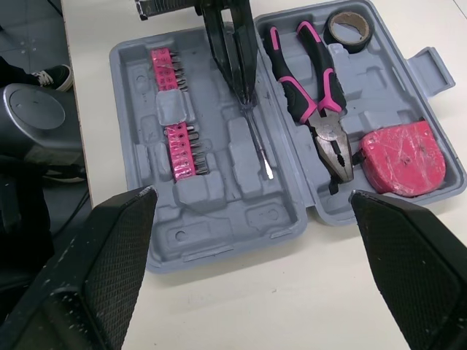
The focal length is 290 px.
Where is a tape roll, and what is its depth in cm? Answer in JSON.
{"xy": [349, 18], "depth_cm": 27.3}
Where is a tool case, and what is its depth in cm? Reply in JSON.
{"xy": [229, 211], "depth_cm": 21.7}
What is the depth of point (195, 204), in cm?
21.4
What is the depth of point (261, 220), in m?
0.215
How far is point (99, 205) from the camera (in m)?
0.074
